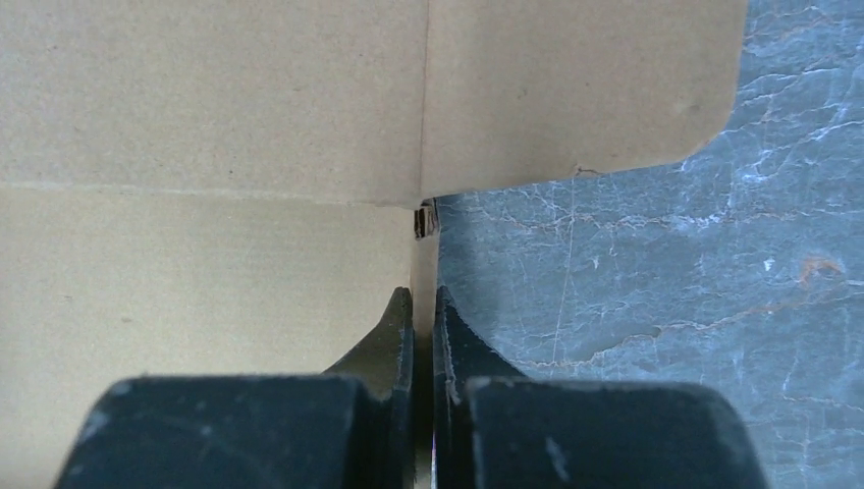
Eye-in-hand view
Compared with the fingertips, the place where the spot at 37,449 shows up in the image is lower.
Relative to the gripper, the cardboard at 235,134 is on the left.
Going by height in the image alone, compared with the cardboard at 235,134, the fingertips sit lower.
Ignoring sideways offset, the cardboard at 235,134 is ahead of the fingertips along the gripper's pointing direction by 4.2 cm.
